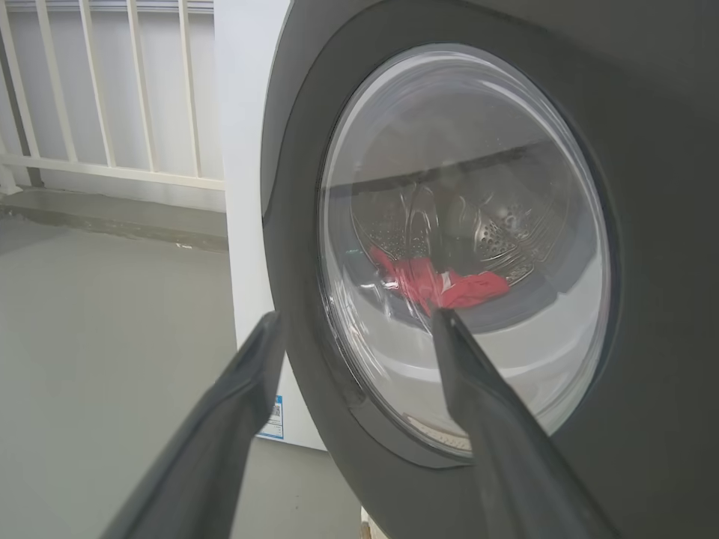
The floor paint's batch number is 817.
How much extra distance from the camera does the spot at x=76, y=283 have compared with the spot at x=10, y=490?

602 millimeters.

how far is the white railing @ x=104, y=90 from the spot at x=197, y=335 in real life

964 millimeters.

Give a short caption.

Red cloth inside a front-loading washing machine

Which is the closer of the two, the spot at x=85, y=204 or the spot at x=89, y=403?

The spot at x=89, y=403.

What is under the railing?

A low grey kerb is under the white railing.

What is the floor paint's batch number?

The floor paint's batch number is 817.

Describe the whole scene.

A front-loading washing machine with a round, clear door stands on a plain grey floor, with a red cloth visible in its drum. Two grey gripper fingers reach in from the bottom of the view. At the upper left, a white railing stands above a low kerb.

